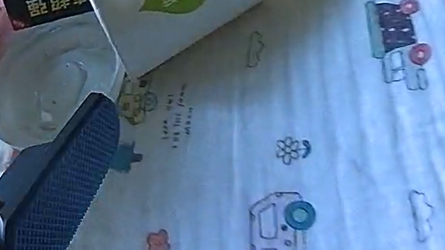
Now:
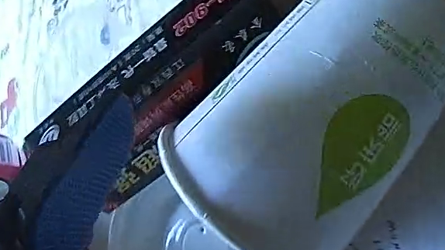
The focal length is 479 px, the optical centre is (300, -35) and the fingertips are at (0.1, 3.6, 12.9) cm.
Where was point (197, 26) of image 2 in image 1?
out of view
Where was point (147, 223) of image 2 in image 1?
[44, 48]
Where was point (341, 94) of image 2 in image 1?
out of view
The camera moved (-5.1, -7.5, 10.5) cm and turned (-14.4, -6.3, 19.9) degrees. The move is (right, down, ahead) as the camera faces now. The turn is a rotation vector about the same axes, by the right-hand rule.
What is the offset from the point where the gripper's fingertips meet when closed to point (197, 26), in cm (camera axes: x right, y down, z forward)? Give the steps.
Same point in image 1: out of view, so can't triangulate
Depth by eye ≈ 15.7 cm
Right of the camera ≈ -3.5 cm
Down from the camera ≈ 2.1 cm
Offset = (right, down, depth) - fingertips = (-3.5, 2.1, 15.7) - (0.1, 3.6, 12.9) = (-3.6, -1.5, 2.8) cm
Is that point where the fingertips would close? no
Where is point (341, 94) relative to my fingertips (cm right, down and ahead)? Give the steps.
Same point in image 1: out of view, so can't triangulate
Depth by eye ≈ 11.5 cm
Right of the camera = (x - centre x) · depth / focal length = (341 - 300) · 11.5 / 479 = 1.0 cm
Down from the camera = (y - centre y) · depth / focal length = (94 - (-35)) · 11.5 / 479 = 3.1 cm
Offset = (right, down, depth) - fingertips = (1.0, 3.1, 11.5) - (0.1, 3.6, 12.9) = (0.9, -0.5, -1.4) cm
Is that point where the fingertips would close? yes
